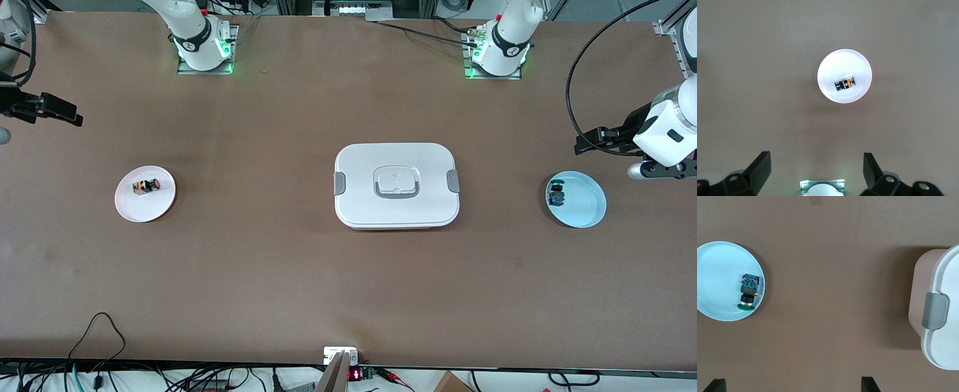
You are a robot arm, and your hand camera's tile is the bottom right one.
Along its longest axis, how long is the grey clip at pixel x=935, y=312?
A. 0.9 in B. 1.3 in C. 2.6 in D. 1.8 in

C. 2.6 in

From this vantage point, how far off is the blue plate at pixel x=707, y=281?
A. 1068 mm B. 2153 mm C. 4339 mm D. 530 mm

D. 530 mm

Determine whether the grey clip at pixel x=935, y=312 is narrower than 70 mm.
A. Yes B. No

A. Yes

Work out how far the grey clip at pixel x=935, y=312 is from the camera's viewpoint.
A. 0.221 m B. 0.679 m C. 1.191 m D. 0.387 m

D. 0.387 m

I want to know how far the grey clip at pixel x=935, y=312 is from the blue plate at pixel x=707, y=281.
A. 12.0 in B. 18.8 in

B. 18.8 in

